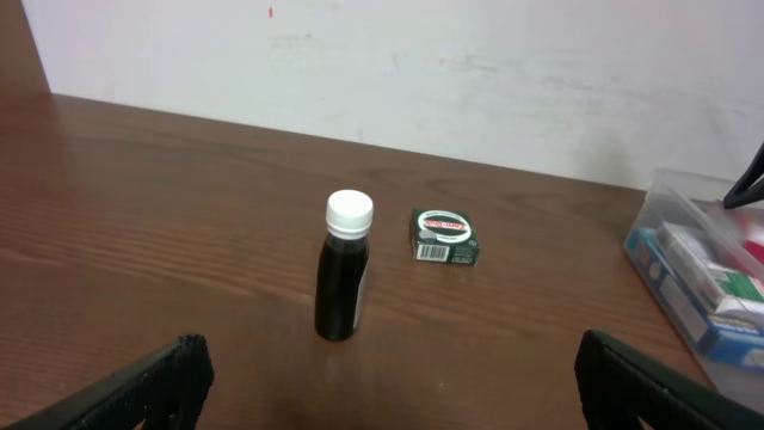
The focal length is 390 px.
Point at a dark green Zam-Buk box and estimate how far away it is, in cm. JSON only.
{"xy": [444, 240], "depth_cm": 38.1}
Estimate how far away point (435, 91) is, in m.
0.57
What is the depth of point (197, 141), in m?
0.54
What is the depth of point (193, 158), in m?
0.50
